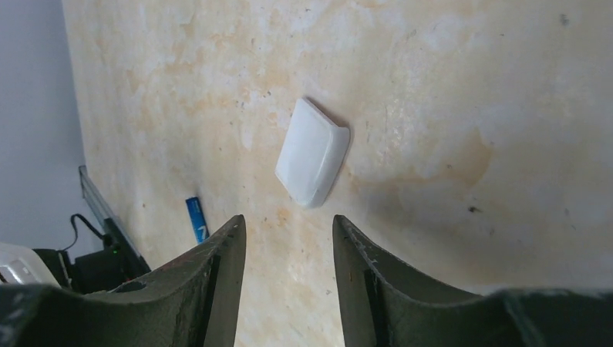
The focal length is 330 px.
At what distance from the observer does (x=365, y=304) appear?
0.272 ft

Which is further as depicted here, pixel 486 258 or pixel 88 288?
pixel 88 288

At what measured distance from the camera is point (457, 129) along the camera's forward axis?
0.12 m

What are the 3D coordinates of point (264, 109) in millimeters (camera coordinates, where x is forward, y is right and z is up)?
(194, -25, 37)

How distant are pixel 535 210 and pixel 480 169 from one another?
0.02 m

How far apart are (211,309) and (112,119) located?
440 mm

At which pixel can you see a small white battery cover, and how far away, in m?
[311, 152], 0.165 m

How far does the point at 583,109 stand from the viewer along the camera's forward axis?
0.299ft

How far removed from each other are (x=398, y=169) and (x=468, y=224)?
33mm

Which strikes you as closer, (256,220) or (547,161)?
(547,161)

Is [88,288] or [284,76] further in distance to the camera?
[88,288]

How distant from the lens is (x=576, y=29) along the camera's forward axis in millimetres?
90

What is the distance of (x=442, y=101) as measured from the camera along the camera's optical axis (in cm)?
11.8

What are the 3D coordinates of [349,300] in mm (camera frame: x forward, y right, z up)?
(105, 14, -40)

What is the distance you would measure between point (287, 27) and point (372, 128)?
7.1cm

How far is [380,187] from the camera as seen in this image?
0.14 meters

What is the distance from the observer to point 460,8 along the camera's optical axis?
0.11 metres

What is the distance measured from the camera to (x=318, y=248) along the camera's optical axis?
0.18 meters
